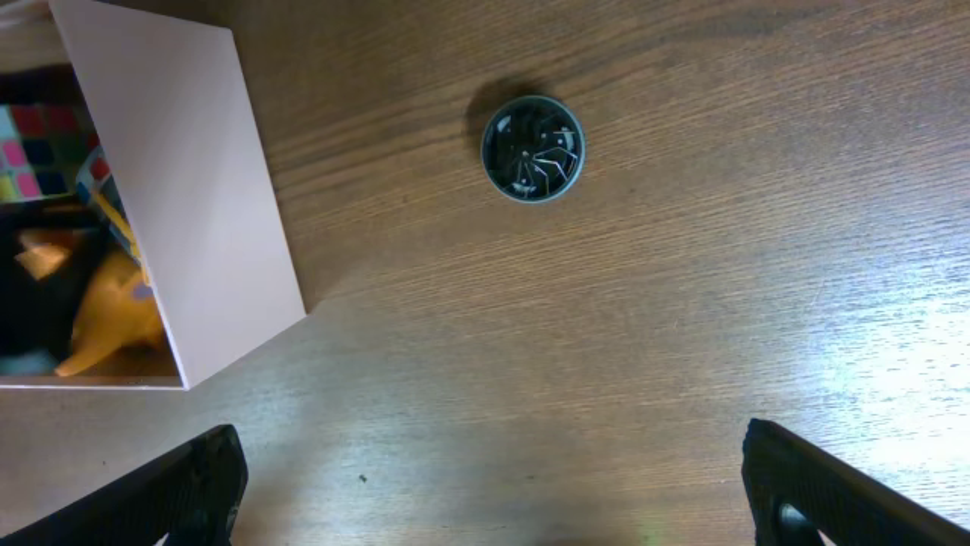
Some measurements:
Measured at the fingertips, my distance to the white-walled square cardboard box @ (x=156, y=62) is 0.262 m.
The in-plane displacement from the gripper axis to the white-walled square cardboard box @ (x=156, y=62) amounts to 0.164 m left and 0.065 m up.
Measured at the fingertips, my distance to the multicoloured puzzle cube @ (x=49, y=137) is 0.365 m.
